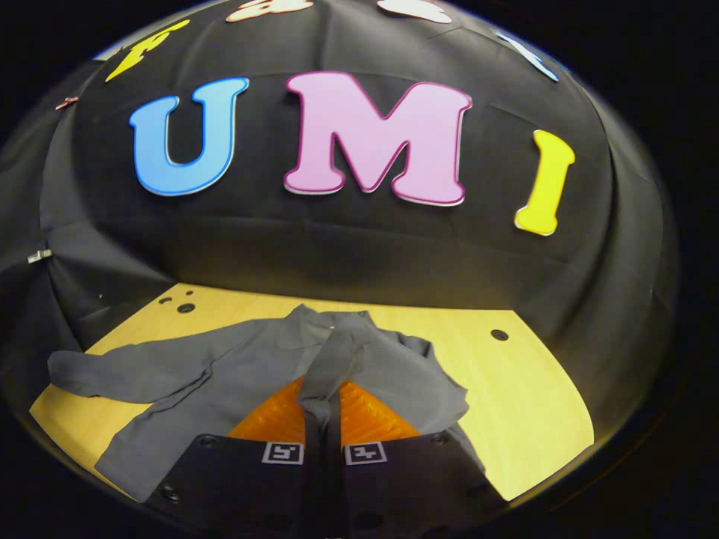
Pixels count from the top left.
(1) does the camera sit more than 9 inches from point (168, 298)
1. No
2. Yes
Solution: 2.
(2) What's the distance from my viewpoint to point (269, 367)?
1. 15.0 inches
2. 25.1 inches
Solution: 1.
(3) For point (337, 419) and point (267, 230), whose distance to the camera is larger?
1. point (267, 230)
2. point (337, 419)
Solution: 1.
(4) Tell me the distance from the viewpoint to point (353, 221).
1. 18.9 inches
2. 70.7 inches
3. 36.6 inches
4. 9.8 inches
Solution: 1.
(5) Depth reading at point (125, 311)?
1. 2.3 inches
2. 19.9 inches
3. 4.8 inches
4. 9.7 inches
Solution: 2.
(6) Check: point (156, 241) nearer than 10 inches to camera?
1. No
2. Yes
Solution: 1.
